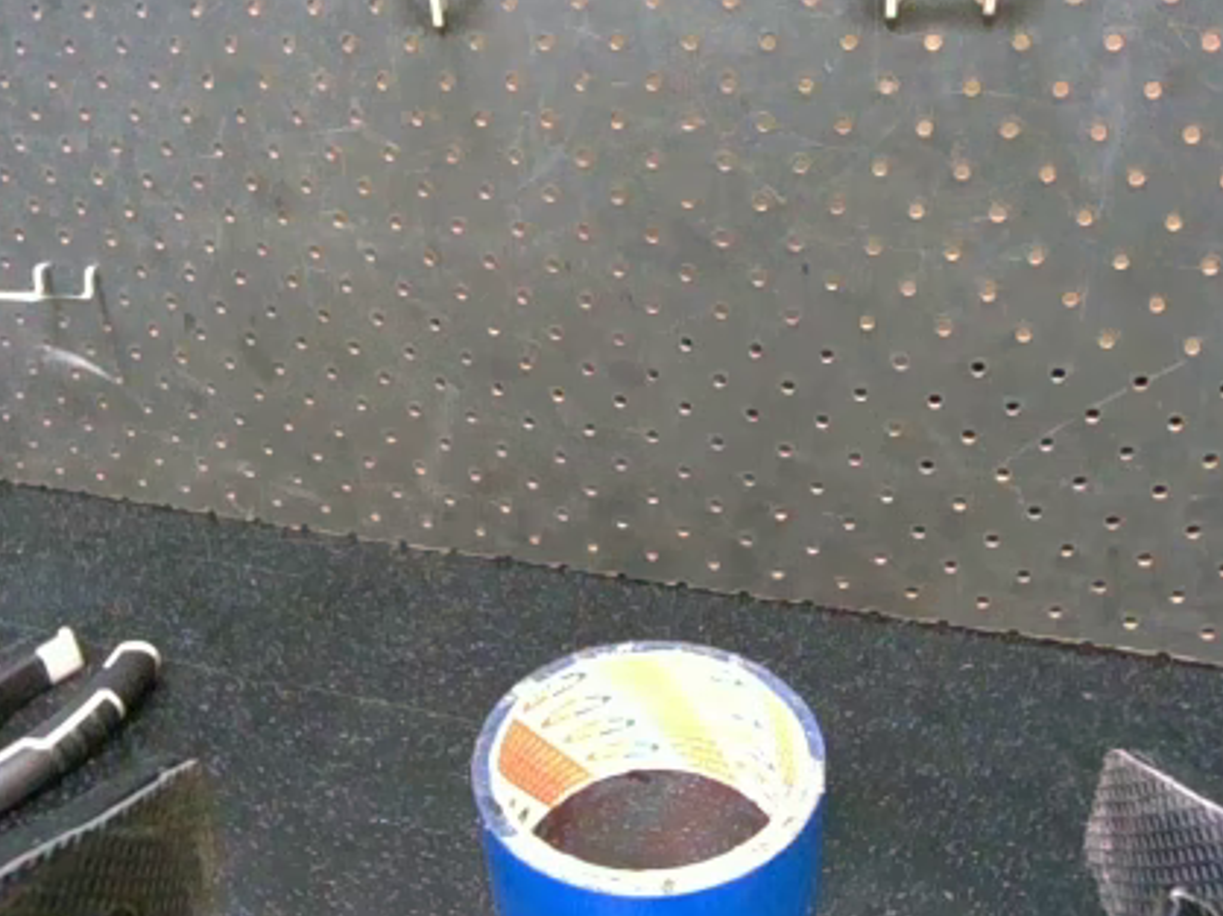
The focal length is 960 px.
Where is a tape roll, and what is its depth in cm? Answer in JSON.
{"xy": [642, 730], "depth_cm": 30.0}
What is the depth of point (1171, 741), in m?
0.319
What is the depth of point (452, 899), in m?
0.275
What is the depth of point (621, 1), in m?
0.317
